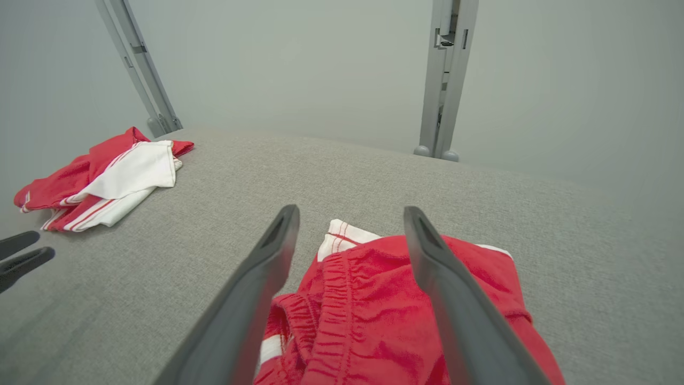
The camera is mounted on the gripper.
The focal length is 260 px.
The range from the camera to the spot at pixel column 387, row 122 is 67 cm.
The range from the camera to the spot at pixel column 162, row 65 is 91 cm.
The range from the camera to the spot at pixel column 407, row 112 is 64 cm.
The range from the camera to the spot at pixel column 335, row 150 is 41 cm.
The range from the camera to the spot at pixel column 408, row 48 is 56 cm.
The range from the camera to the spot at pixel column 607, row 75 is 44 cm.
